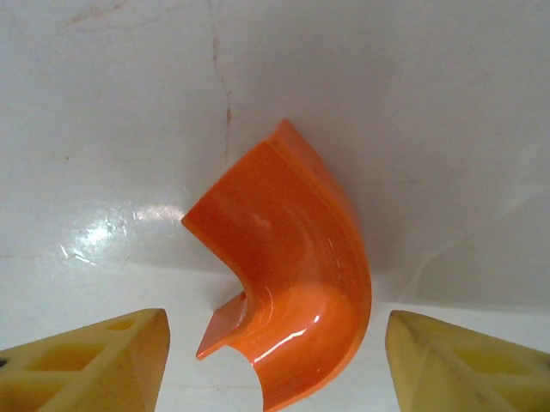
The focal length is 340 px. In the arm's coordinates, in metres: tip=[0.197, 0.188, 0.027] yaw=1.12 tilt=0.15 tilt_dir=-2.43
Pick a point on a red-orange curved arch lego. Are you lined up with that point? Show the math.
Red-orange curved arch lego: pixel (292, 274)
Where the gripper would land: (278, 323)
Gap right in the image ≈ 0.003 m
Gap up in the image ≈ 0.016 m
Image right, in the arm's axes = (cos(yaw), sin(yaw)) = (cos(1.12), sin(1.12)) = (0.436, 0.900)
Image up, in the arm's axes = (-sin(yaw), cos(yaw)) = (-0.900, 0.436)
Move = gap right × image right + gap up × image up = 0.003 × (0.436, 0.900) + 0.016 × (-0.900, 0.436) = (-0.013, 0.010) m
Target = tip + move = (0.197, 0.188) + (-0.013, 0.010) = (0.184, 0.198) m
Distance to move = √((-0.013)² + 0.010²) = 0.016 m
Lined up (within 0.02 m)? 0.016 < 0.02, so yes
